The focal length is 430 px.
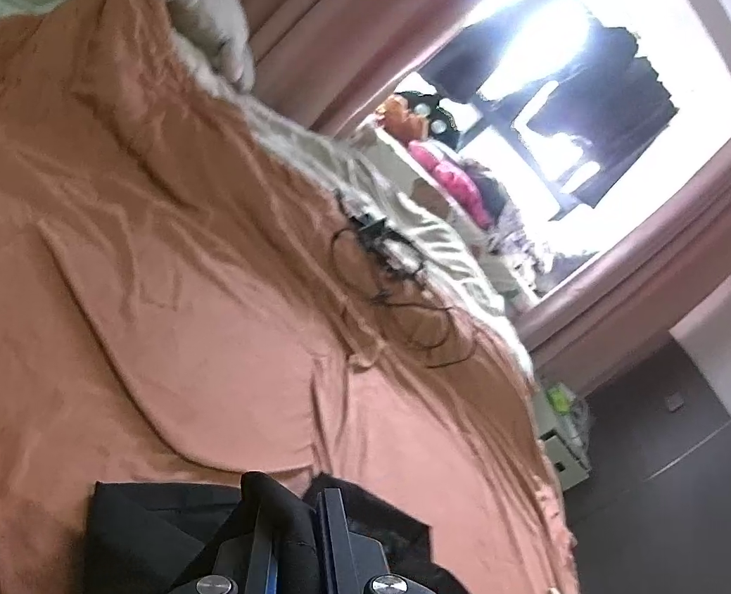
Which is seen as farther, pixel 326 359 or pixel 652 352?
pixel 652 352

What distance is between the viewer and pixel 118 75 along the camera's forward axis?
22.47 inches

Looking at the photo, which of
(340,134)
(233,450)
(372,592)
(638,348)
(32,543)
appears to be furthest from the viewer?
(638,348)

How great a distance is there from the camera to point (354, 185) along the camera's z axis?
4.005ft

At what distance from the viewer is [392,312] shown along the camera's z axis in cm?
85.2

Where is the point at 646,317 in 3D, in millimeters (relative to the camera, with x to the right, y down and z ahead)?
(1397, 19, 1824)

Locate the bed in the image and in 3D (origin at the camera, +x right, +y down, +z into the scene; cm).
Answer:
(25, 293), at (-30.6, -2.0, 31.0)

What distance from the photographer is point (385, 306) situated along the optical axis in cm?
84.5

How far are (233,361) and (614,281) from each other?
1775 mm

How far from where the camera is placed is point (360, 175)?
1.27 meters

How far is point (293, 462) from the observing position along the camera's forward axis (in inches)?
16.85

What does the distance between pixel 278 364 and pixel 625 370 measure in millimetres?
2136

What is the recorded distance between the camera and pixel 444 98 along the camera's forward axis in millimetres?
2112

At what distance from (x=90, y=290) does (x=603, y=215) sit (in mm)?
2270

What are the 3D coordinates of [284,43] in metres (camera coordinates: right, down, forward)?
(-0.234, -0.910, 1.327)

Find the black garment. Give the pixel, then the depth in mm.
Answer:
(151, 533), 229 mm

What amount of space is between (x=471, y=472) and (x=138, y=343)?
606 mm

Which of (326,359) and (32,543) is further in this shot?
(326,359)

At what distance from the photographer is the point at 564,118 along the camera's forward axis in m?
1.83
